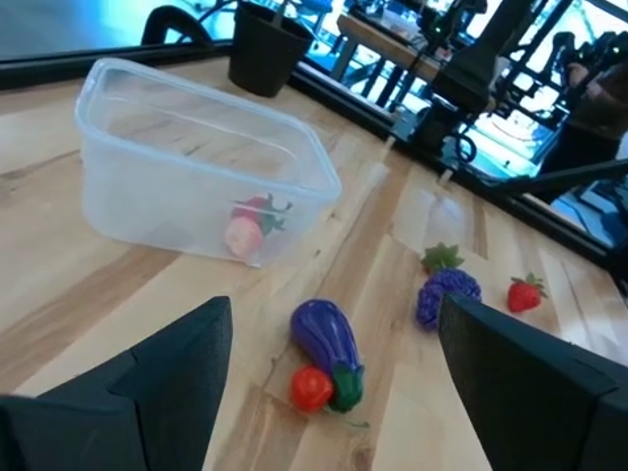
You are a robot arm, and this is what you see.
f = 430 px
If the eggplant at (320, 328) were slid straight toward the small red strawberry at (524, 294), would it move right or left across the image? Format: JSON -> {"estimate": "right"}
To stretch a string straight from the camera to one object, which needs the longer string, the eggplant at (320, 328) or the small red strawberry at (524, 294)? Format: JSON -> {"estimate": "the small red strawberry"}
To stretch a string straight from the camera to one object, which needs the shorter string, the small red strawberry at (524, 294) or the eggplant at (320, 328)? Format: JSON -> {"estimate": "the eggplant"}
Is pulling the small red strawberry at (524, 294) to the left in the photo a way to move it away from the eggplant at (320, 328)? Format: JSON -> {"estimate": "no"}
